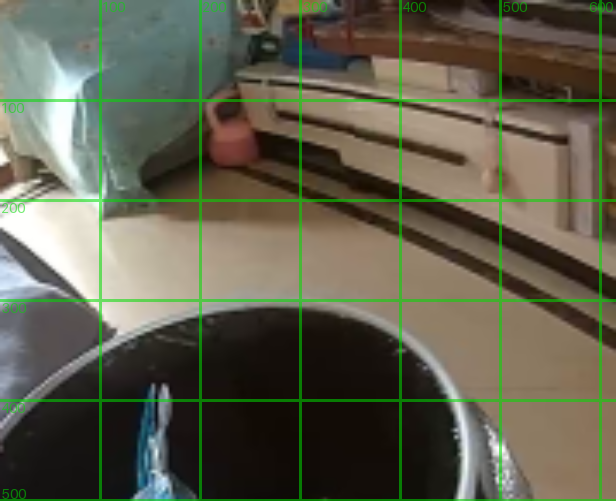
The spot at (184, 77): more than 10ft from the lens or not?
no
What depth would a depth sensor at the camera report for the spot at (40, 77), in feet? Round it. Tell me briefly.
Somewhere near 6ft.
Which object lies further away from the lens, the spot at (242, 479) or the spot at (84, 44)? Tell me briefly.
The spot at (84, 44) is more distant.
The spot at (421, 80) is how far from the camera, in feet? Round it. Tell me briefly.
Around 4ft.
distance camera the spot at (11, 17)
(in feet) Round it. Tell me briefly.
Roughly 6ft from the viewpoint.
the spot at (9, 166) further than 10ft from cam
no
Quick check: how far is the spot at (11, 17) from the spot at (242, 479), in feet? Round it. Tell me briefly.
Somewhere around 7ft.
